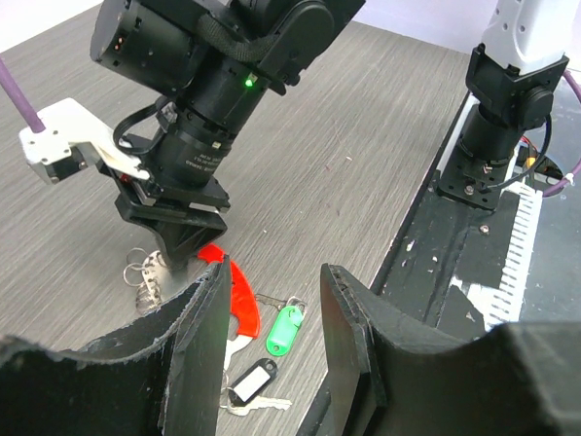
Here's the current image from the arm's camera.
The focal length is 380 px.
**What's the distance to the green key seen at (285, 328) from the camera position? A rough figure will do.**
35 centimetres

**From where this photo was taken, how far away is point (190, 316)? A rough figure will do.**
9 centimetres

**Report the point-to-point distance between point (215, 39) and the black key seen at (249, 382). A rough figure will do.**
27 centimetres

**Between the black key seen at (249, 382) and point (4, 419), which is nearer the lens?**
point (4, 419)

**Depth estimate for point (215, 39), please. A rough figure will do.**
24 centimetres

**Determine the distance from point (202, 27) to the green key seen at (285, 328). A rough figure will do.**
25 centimetres

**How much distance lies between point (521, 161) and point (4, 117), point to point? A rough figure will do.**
71 centimetres

